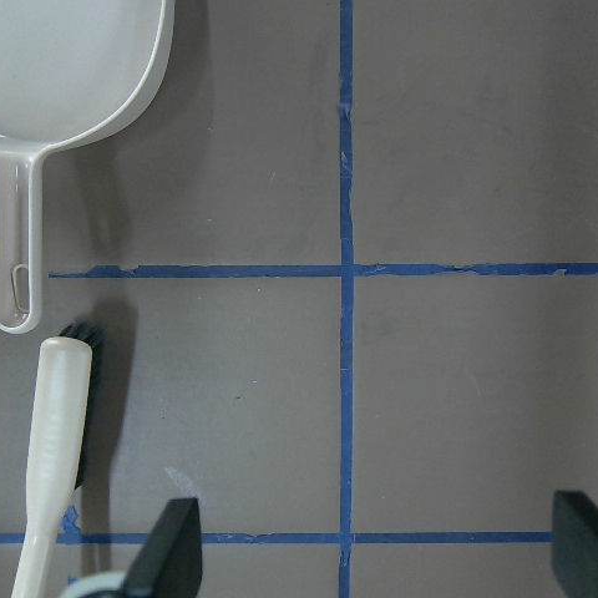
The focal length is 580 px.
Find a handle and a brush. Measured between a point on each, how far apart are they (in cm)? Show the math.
Handle: at (18, 173), depth ≈ 40.5 cm
Brush: at (67, 376), depth ≈ 44.2 cm
Offset across the image ≈ 14.8 cm
Depth offset = 44.2 − 40.5 = 3.7 cm
Distance = √(offset across the image² + depth offset²) = √(14.8² + 3.7²) = 15.3 cm
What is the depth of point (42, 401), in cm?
44.3
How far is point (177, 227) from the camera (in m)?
0.481
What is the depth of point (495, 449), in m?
0.505
